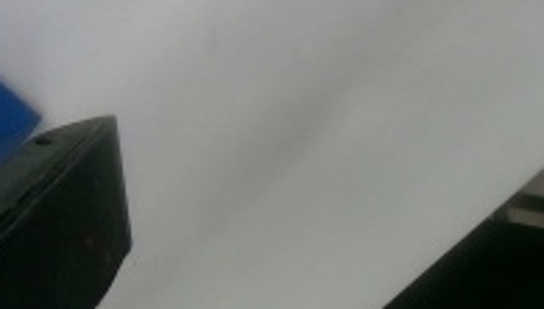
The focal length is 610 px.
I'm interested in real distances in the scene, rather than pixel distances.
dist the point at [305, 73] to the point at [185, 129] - 5 centimeters
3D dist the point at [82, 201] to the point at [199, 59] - 14 centimeters
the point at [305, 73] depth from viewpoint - 22 centimeters
